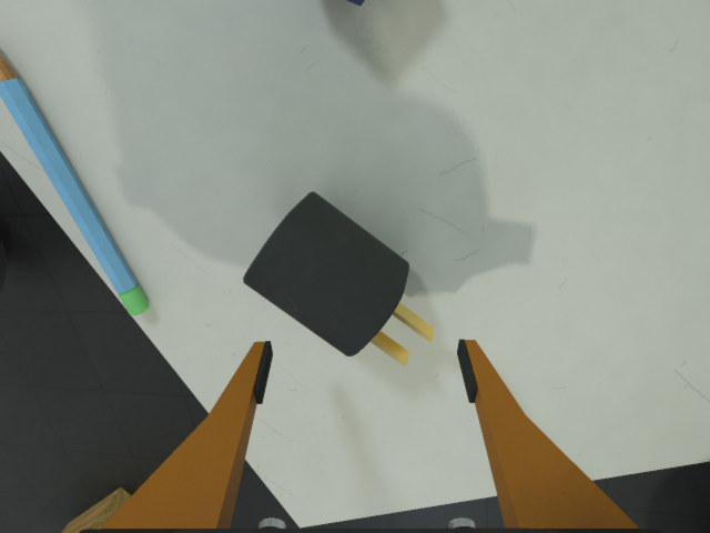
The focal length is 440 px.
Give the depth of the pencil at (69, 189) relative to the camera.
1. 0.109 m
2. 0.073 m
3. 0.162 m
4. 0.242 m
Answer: 3
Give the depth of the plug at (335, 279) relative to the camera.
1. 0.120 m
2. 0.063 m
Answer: 1
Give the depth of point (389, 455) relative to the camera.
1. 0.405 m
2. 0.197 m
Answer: 2
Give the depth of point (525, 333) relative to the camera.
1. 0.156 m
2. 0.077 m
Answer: 1
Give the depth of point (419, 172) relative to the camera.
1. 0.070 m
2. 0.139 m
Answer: 2
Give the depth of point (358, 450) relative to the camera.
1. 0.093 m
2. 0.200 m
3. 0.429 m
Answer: 2
